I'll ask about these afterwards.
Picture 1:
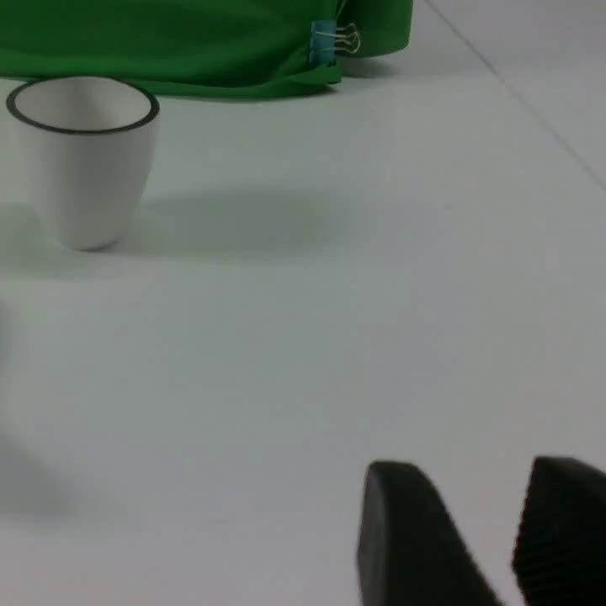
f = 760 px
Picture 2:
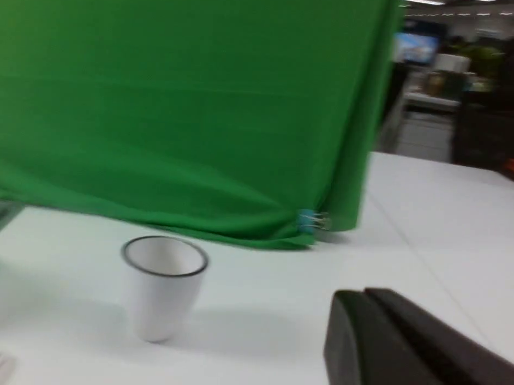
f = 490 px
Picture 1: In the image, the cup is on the left.
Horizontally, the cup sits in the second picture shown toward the left.
